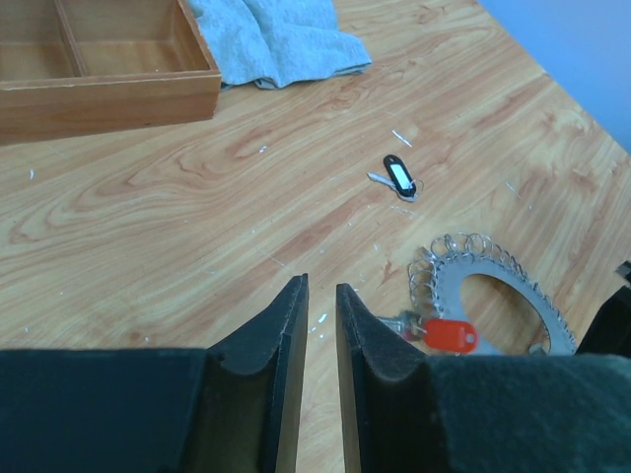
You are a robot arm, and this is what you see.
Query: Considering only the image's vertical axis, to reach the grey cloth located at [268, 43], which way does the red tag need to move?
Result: Up.
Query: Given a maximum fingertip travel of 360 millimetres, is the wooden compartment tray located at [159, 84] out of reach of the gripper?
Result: No.
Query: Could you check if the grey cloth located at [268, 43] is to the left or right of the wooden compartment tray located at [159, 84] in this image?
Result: Right.
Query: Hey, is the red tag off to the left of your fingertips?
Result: No.
